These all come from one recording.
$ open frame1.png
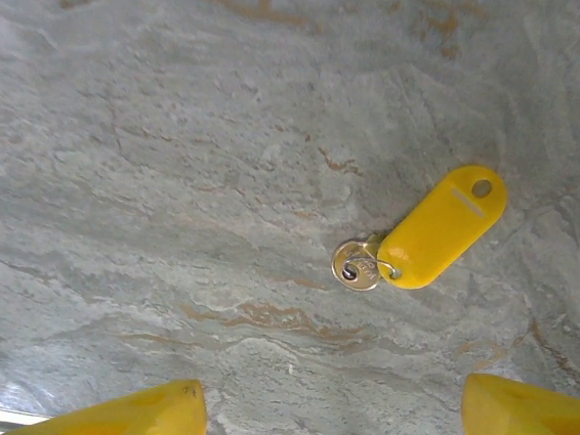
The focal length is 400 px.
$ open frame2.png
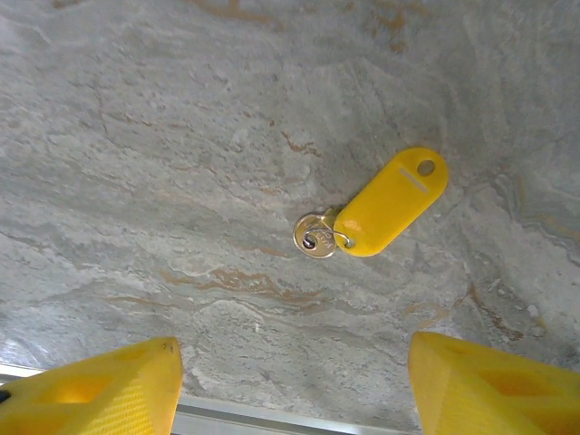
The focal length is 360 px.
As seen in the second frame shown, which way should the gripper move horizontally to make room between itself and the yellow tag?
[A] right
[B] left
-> B
